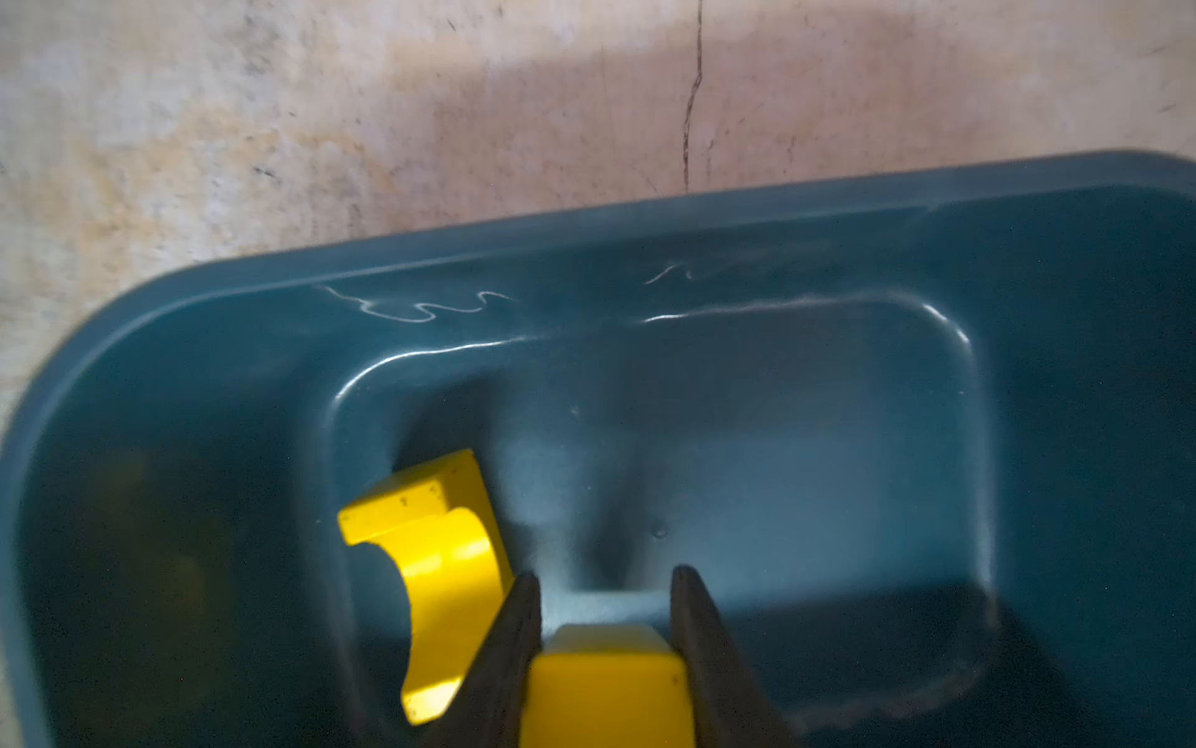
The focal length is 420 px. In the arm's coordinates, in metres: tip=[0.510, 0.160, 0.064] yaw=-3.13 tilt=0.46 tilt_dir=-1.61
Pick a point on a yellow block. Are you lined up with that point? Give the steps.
Yellow block: pixel (605, 693)
Going straight down, the gripper lands at: (603, 607)
Gap right in the image ≈ 0.000 m
Gap up in the image ≈ -0.002 m
Image right, in the arm's axes = (cos(yaw), sin(yaw)) = (cos(-3.13), sin(-3.13)) = (-1.000, -0.012)
Image up, in the arm's axes = (-sin(yaw), cos(yaw)) = (0.012, -1.000)
Move = gap right × image right + gap up × image up = 0.000 × (-1.000, -0.012) + (-0.002) × (0.012, -1.000) = (0.000, 0.002) m
New position = tip + move = (0.510, 0.160) + (0.000, 0.002) = (0.510, 0.162) m
Distance to move = √(0.000² + 0.002²) = 0.002 m
Lined up (within 0.02 m)? 0.002 < 0.02, so yes
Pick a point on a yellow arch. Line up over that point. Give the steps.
Yellow arch: pixel (440, 562)
Going straight down, the gripper lands at: (603, 607)
Gap right in the image ≈ -0.044 m
Gap up in the image ≈ 0.001 m
Image right, in the arm's axes = (cos(yaw), sin(yaw)) = (cos(-3.13), sin(-3.13)) = (-1.000, -0.012)
Image up, in the arm's axes = (-sin(yaw), cos(yaw)) = (0.012, -1.000)
Move = gap right × image right + gap up × image up = -0.044 × (-1.000, -0.012) + 0.001 × (0.012, -1.000) = (0.044, 0.000) m
New position = tip + move = (0.510, 0.160) + (0.044, 0.000) = (0.554, 0.160) m
Distance to move = √(0.044² + 0.000²) = 0.044 m
Lined up before the move (within 0.02 m)? 0.044 ≥ 0.02, so no
